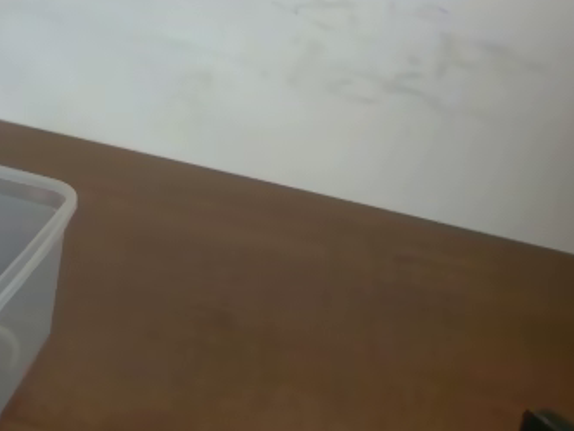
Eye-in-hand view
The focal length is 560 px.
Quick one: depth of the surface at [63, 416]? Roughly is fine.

~0.29 meters

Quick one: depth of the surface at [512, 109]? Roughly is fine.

~0.59 meters

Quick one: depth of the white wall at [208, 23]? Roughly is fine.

~0.56 meters

